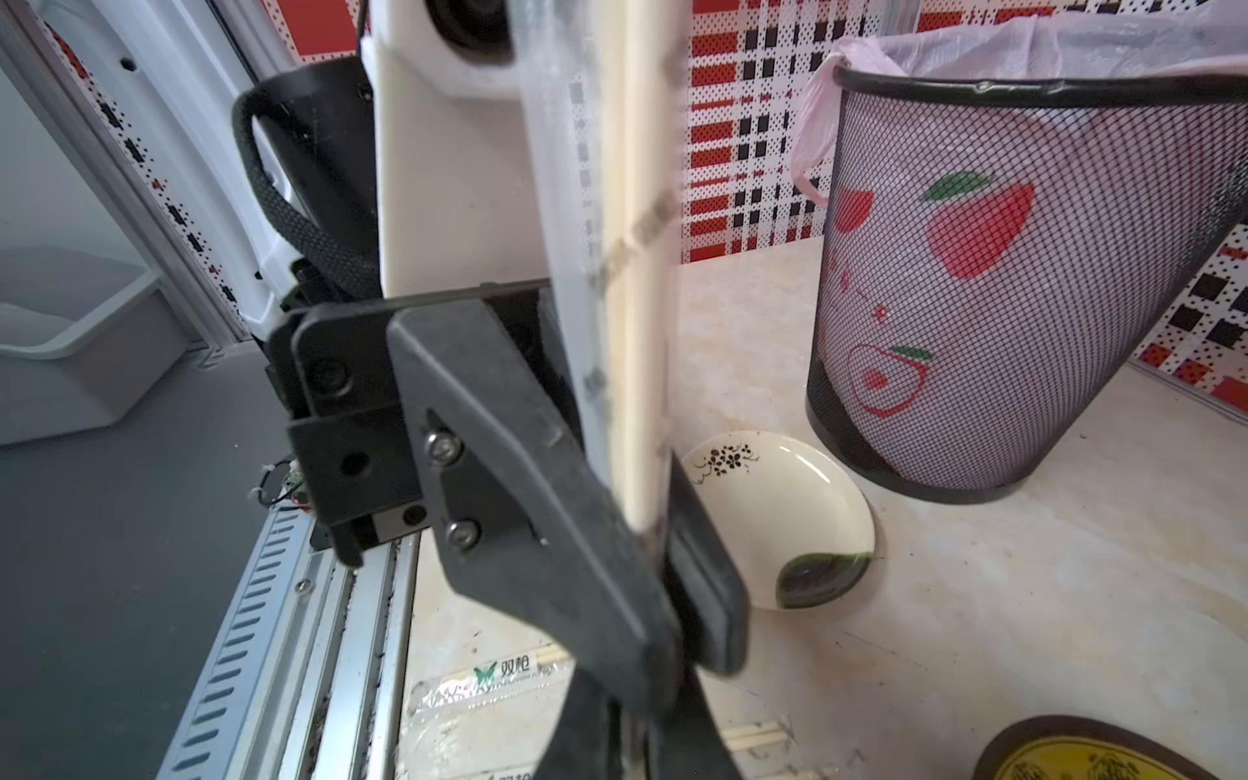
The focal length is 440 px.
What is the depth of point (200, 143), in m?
0.236
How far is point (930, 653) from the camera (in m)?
0.272
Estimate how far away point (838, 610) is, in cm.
29.5
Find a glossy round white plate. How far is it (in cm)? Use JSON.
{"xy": [786, 505], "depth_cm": 35.6}
